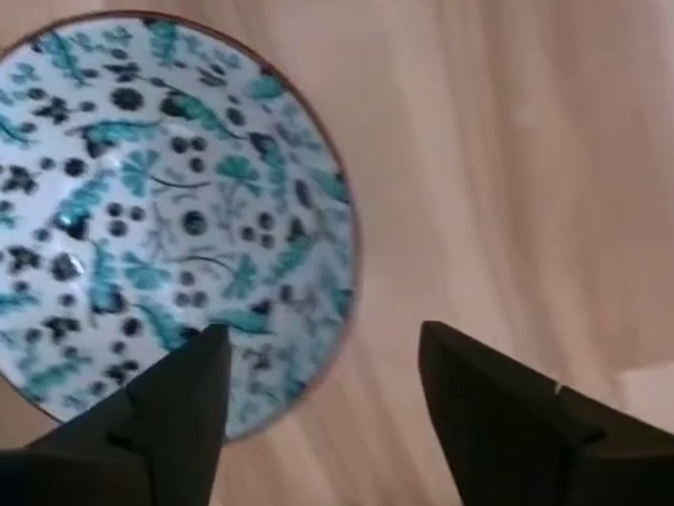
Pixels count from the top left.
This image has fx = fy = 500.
Let me check the distance from the spot at pixel (304, 310) to the spot at pixel (175, 253). I need it in cm. Reply in plain English. -> That's roughly 5.3 cm.
What is the depth value of the spot at pixel (175, 253)? I need it in cm. Reply in plain English. -> I'd estimate 18.4 cm.
How far does the camera sit from the spot at pixel (11, 310)? I need it in cm. Reply in plain English. -> That's 19.4 cm.
Along the viewing direction, how far away is the spot at pixel (304, 310)? I need it in cm. Reply in plain English. -> I'd say 18.5 cm.
Between the spot at pixel (557, 494) and the spot at pixel (350, 449), what's the distance? I need it in cm. Reply in plain English. -> Best guess: 14.1 cm.
How far off is the spot at pixel (552, 13) from the spot at pixel (333, 239)? I need it in cm. Reply in plain English. -> 9.8 cm
